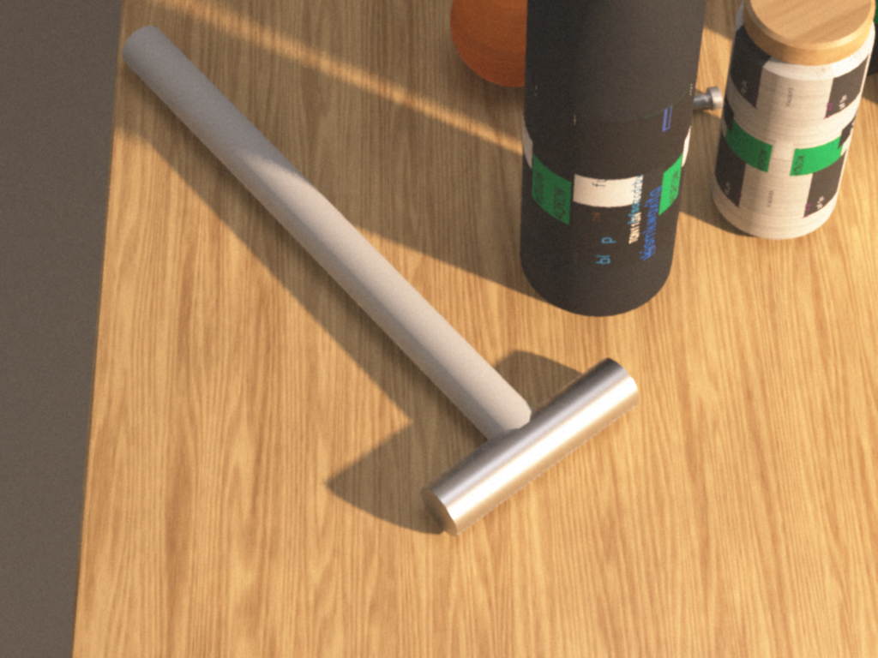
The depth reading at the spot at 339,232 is 103.2 cm.
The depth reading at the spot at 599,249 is 98.7 cm.
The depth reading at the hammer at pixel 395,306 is 100.9 cm.
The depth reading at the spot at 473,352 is 99.6 cm.
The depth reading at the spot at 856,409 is 100.2 cm.
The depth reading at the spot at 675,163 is 95.6 cm.
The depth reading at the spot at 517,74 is 108.2 cm.
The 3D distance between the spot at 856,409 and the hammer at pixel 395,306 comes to 22.4 cm.
